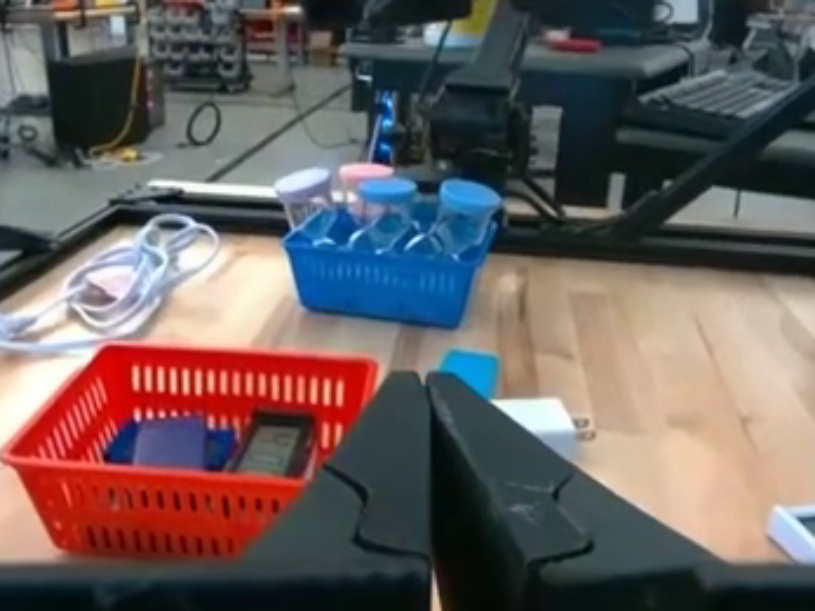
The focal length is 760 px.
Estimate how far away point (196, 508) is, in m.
0.318
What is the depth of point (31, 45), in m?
4.533
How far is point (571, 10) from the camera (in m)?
1.233
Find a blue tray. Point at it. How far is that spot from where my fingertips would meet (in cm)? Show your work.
Where the fingertips would meet: at (432, 403), depth: about 11.0 cm
Blue tray: at (405, 287), depth: about 56.9 cm
Ahead = object depth - fingertip depth = 56.9 - 11.0 = 45.9 cm
Right of the fingertips: about 2.2 cm
Down from the fingertips: about -0.6 cm
Straight-line distance = sqrt(ahead^2 + right^2 + down^2) = sqrt(45.9^2 + 2.2^2 + (-0.6)^2) = 46.0 cm
